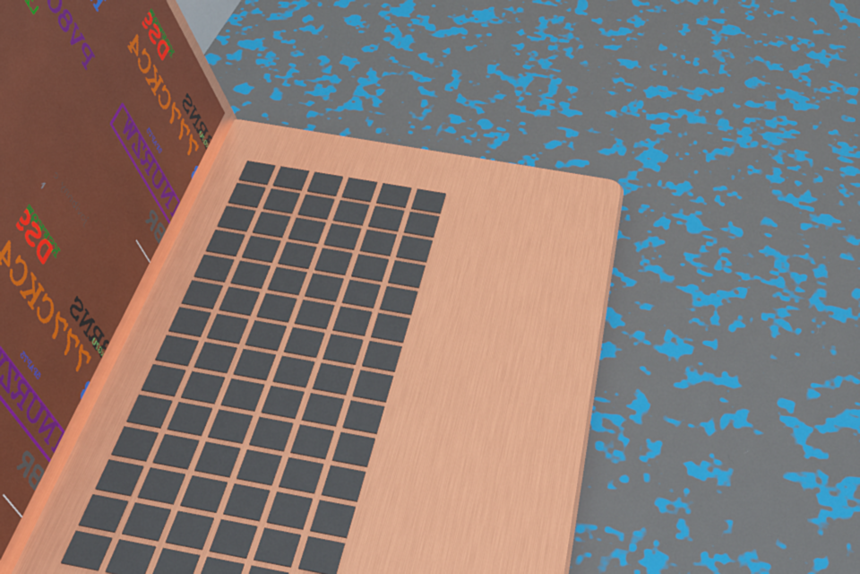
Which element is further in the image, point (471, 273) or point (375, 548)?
point (471, 273)

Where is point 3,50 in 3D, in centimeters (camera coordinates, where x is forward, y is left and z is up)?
(56.9, 18.3, 10.1)

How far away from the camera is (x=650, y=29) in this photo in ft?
2.811

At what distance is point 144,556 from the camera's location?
548mm

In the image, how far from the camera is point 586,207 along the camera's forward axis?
2.343 ft

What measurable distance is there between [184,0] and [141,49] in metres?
0.397

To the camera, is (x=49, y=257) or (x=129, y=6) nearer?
(x=49, y=257)

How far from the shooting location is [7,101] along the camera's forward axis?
22.38 inches

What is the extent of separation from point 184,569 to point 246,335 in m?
0.132

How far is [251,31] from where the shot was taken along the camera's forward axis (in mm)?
835

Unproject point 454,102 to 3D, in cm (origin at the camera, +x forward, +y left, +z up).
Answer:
(79.3, -1.5, 11.0)

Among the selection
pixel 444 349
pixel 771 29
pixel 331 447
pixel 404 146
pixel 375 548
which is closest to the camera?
pixel 375 548

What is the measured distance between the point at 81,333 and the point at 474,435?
18.3 cm

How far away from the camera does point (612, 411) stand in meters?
0.631

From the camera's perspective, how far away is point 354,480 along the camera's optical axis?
0.580 metres

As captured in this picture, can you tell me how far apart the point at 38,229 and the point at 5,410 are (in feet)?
0.271

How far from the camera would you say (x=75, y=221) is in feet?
1.983
